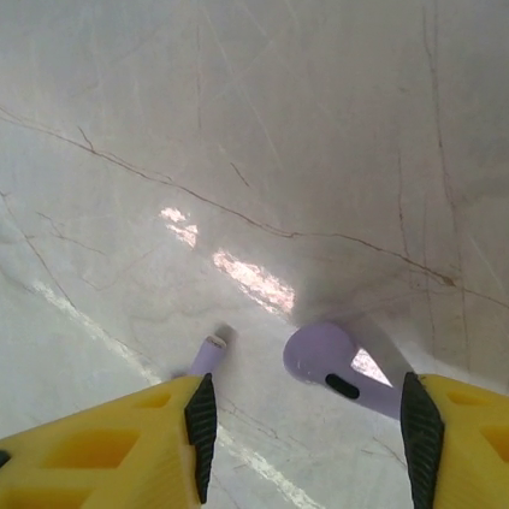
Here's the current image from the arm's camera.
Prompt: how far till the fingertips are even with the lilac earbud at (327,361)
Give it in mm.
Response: 19 millimetres.

